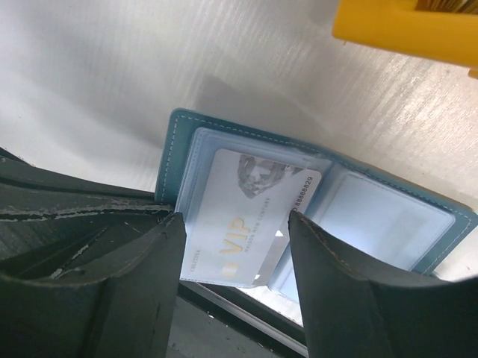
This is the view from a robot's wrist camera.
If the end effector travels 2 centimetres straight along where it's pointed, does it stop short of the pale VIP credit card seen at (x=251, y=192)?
no
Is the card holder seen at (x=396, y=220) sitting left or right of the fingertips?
right
